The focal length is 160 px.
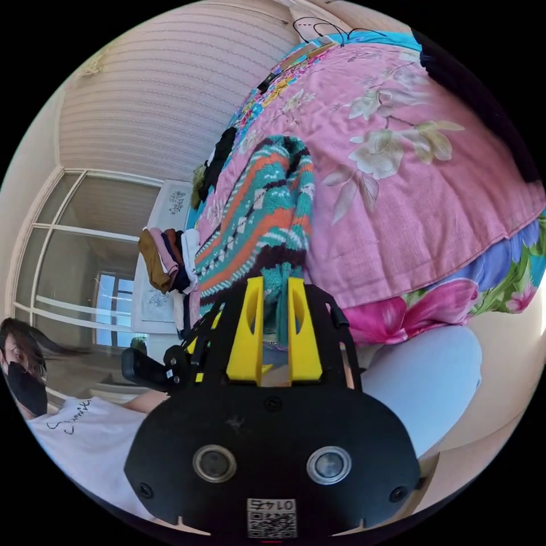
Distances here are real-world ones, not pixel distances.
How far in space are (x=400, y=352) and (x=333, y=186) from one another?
0.247 meters

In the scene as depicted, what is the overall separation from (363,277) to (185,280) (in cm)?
93.8

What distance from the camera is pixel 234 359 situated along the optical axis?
6.4 centimetres

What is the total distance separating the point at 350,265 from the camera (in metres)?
0.189

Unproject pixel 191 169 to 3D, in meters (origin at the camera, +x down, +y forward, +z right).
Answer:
(-1.475, 1.677, -1.118)

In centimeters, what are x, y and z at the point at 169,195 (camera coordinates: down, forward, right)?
(-110.1, 166.5, -138.7)

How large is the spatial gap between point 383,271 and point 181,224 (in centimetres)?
208.2

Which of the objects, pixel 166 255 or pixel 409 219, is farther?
pixel 166 255

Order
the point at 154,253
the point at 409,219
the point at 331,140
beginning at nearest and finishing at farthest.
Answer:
the point at 409,219 < the point at 331,140 < the point at 154,253

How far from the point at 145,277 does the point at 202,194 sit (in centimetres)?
100.2

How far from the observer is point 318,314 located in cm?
8.5

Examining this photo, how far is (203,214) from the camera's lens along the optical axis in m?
1.004

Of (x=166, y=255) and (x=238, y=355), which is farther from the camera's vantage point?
(x=166, y=255)

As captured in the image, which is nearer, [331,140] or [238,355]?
[238,355]

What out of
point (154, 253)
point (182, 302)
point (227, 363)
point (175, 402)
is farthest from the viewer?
point (182, 302)

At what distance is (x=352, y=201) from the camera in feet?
0.597

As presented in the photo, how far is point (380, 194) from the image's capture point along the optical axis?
153 millimetres

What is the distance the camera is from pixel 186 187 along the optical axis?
5.934 ft

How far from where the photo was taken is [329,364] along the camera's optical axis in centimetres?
6.2

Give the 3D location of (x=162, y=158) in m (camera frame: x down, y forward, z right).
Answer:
(-1.529, 1.362, -1.417)

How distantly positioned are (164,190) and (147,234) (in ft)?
4.911

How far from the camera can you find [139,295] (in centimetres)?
124.2

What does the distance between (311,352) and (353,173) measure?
0.762 feet
